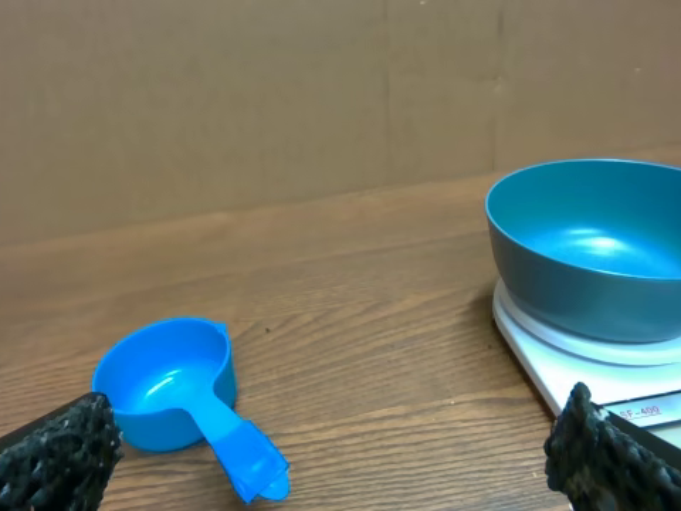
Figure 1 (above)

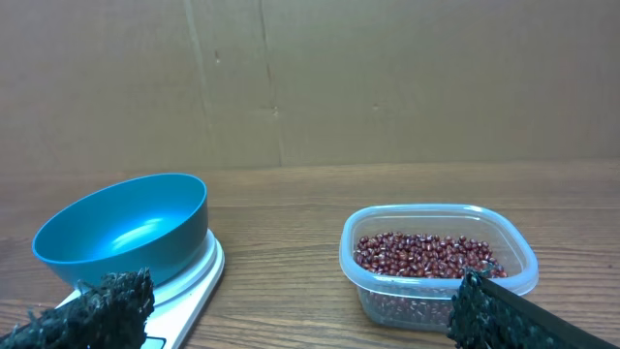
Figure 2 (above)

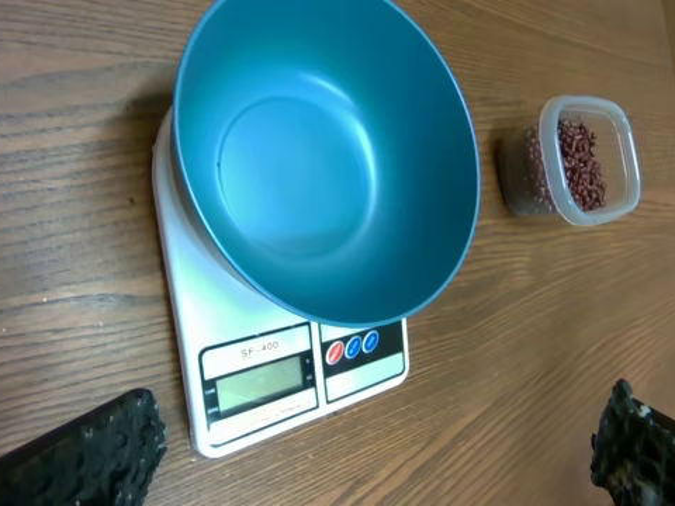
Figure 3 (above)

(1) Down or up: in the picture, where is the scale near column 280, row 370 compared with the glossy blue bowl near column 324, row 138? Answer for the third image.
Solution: down
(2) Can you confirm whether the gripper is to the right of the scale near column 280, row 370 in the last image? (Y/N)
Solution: Y
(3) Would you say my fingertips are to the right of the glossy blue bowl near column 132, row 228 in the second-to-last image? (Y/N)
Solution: Y
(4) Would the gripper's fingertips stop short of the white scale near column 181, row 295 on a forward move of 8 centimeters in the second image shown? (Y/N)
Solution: Y
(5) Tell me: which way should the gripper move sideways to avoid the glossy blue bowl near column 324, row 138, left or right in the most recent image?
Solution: right
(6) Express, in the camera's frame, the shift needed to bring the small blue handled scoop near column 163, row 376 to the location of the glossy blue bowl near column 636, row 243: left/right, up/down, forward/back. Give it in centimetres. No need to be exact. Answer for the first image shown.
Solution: 36 centimeters right, 10 centimeters up, 2 centimeters forward
